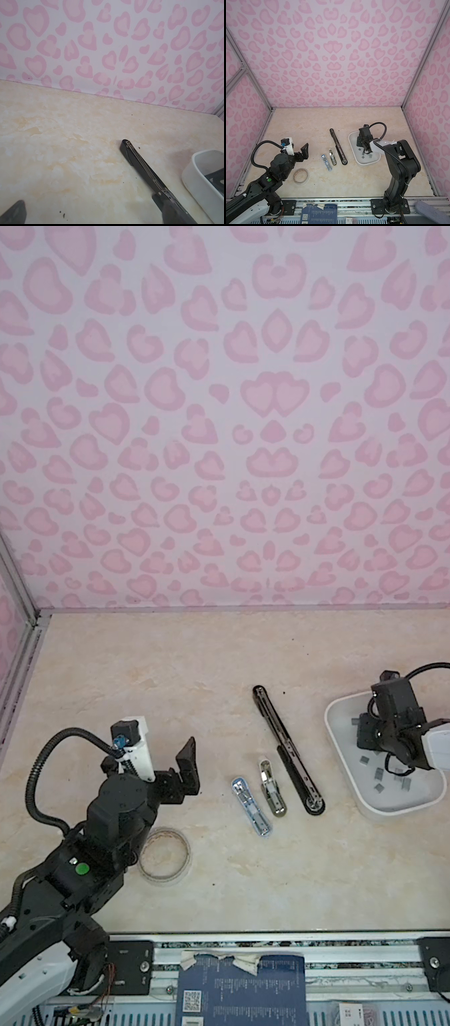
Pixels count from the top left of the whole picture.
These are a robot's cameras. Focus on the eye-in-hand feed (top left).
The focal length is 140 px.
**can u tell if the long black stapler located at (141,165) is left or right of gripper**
right

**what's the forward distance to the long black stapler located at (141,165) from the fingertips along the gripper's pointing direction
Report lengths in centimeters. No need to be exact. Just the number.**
20

